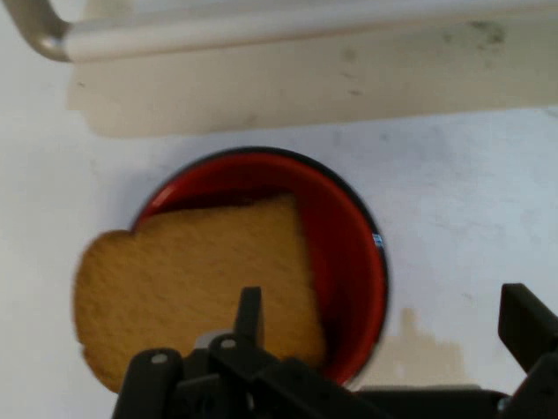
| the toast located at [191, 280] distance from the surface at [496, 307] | 17.9 cm |
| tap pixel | Not visible |
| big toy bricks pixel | Not found |
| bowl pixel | [365, 262] |
